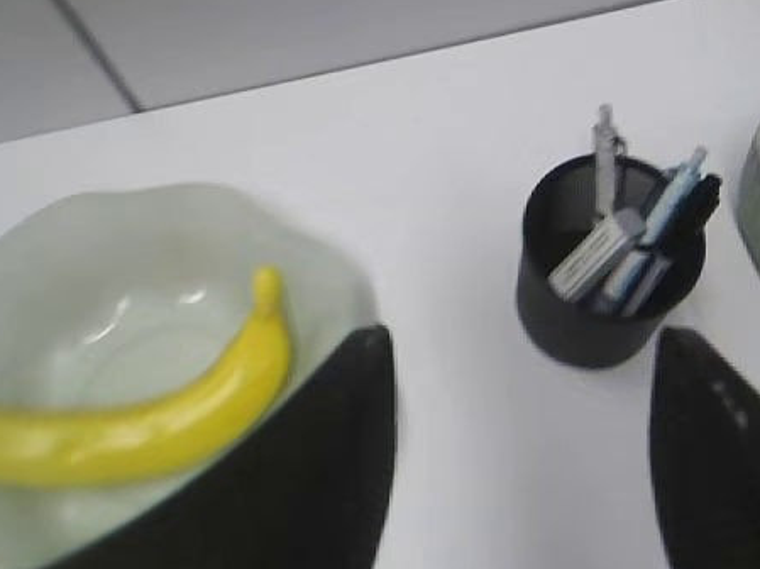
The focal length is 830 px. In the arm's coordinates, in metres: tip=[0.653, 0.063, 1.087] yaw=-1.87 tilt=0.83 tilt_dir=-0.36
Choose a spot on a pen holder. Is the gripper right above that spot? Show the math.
Pen holder: pixel (581, 337)
Where the gripper would land: (466, 521)
Error right in the image ≈ 0.049 m
Error up in the image ≈ 0.076 m
Image right, in the arm's axes = (cos(yaw), sin(yaw)) = (cos(-1.87), sin(-1.87)) = (-0.295, -0.956)
Image up, in the arm's axes = (-sin(yaw), cos(yaw)) = (0.956, -0.295)
Move = error right × image right + error up × image up = 0.049 × (-0.295, -0.956) + 0.076 × (0.956, -0.295) = (0.058, -0.069) m
Target = tip + move = (0.653, 0.063) + (0.058, -0.069) = (0.711, -0.006) m
Length of the move = √(0.058² + (-0.069)²) = 0.090 m
Lined up (within 0.02 m)? 0.090 ≥ 0.02, so no
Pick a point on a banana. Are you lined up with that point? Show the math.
Banana: pixel (43, 449)
Where the gripper would land: (466, 521)
Error right in the image ≈ -0.189 m
Error up in the image ≈ 0.024 m
Image right, in the arm's axes = (cos(yaw), sin(yaw)) = (cos(-1.87), sin(-1.87)) = (-0.295, -0.956)
Image up, in the arm's axes = (-sin(yaw), cos(yaw)) = (0.956, -0.295)
Move = error right × image right + error up × image up = -0.189 × (-0.295, -0.956) + 0.024 × (0.956, -0.295) = (0.079, 0.174) m
Target = tip + move = (0.653, 0.063) + (0.079, 0.174) = (0.732, 0.237) m
Length of the move = √(0.079² + 0.174²) = 0.191 m
Lined up (within 0.02 m)? 0.191 ≥ 0.02, so no
